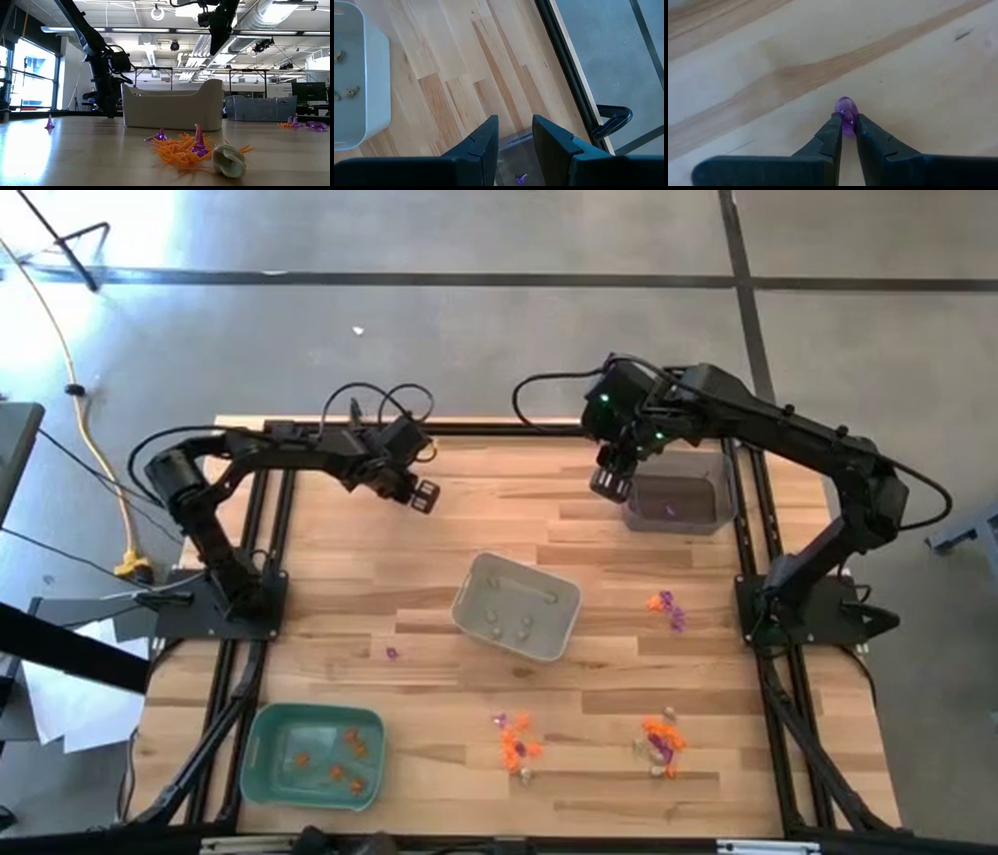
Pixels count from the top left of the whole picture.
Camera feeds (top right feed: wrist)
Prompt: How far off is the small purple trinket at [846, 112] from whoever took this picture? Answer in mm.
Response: 88 millimetres.

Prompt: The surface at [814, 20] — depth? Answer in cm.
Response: 8.4 centimetres.

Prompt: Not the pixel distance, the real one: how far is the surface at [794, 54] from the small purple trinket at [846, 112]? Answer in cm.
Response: 4.0 centimetres.

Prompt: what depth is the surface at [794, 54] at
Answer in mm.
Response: 85 millimetres.

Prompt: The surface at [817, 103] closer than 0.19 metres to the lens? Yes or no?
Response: Yes.

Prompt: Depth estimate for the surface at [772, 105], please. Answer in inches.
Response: 3.4 inches.

